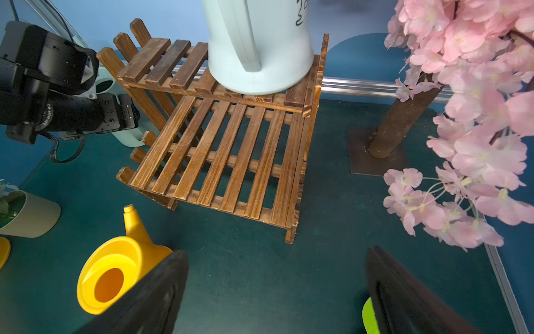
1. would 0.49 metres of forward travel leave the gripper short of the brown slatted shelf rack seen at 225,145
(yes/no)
No.
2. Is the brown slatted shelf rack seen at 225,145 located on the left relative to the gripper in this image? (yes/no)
Yes.
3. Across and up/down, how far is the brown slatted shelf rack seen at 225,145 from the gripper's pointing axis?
Left: 0.086 metres / down: 0.052 metres.
